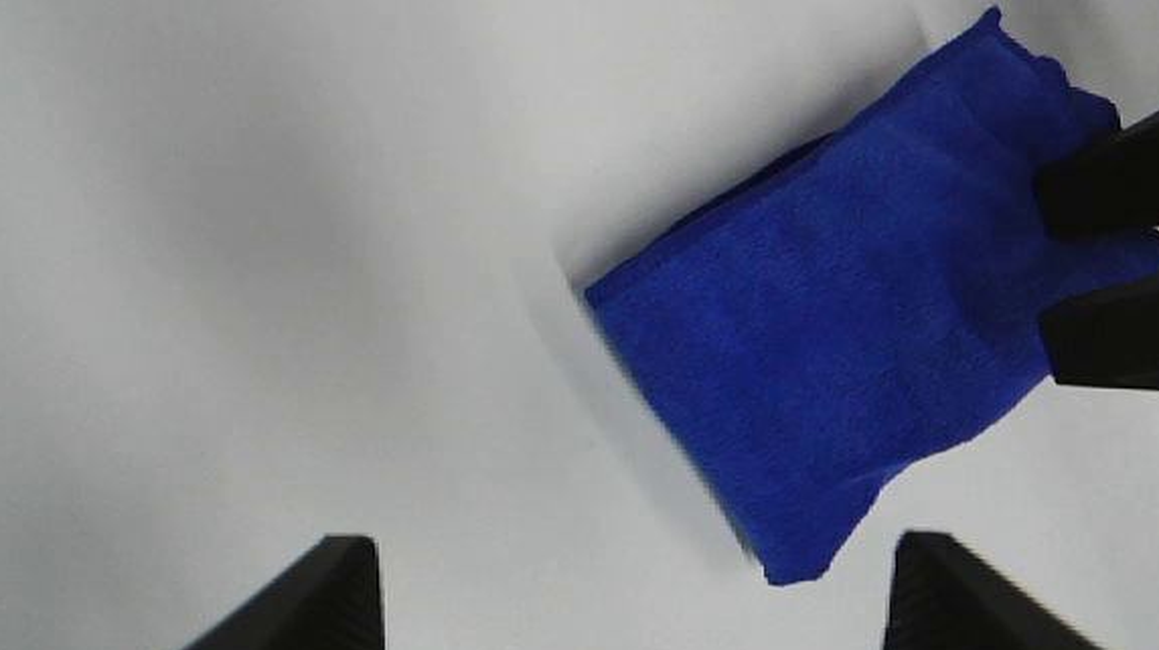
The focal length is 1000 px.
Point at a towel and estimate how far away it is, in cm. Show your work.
Pixel: (862, 367)
Opposite edges: (806, 146), (995, 422)
Size in the image = √((995 - 806)² + (422 - 146)²) = 335 px
Actual size ≈ 10.2 cm
Depth = focal length × actual size / size in the image = 1000 × 10.2 / 335 = 30.4 cm
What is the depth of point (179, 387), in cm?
25.5
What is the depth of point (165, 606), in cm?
24.8
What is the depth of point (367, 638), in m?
0.112
